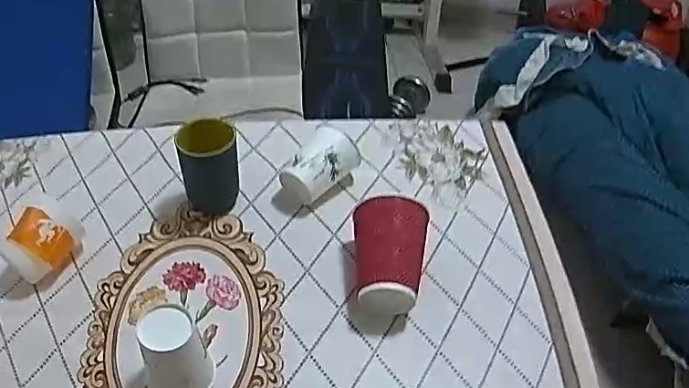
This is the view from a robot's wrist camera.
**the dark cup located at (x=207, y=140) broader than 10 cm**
No

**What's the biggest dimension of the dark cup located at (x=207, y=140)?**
Lengthwise, the dark cup located at (x=207, y=140) comes in at around 11.6 cm.

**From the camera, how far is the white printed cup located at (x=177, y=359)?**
The estimated depth of the white printed cup located at (x=177, y=359) from the camera is 48.3 cm.

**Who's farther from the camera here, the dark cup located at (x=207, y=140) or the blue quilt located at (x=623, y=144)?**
When the dark cup located at (x=207, y=140) and the blue quilt located at (x=623, y=144) are compared by camera distance, the farther is the blue quilt.

